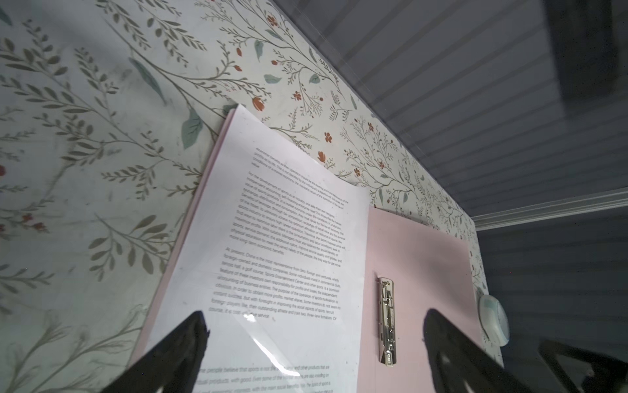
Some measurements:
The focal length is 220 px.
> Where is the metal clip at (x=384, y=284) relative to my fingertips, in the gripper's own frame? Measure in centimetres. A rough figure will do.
right by 10, down by 16, forward by 17
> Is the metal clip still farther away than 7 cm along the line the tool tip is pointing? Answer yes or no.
Yes
